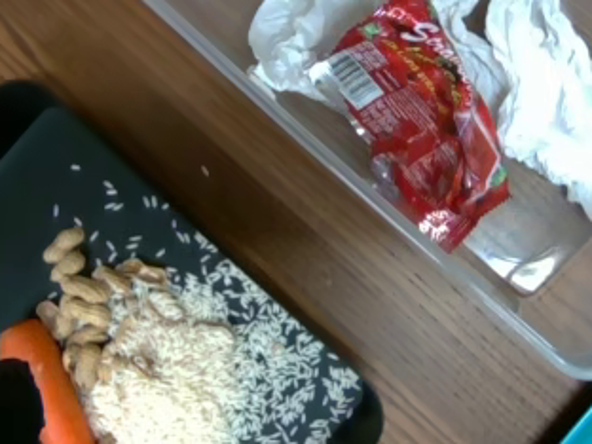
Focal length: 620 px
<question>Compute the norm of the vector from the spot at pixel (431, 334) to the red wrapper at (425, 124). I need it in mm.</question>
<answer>120 millimeters.</answer>
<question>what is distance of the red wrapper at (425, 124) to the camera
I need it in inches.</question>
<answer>12.2 inches.</answer>
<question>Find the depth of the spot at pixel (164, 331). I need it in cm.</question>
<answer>35.3 centimeters.</answer>
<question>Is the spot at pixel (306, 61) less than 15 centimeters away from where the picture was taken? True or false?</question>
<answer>False.</answer>
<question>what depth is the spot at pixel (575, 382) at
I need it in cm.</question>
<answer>34.1 centimeters.</answer>
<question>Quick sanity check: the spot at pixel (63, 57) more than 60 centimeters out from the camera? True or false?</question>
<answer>False.</answer>
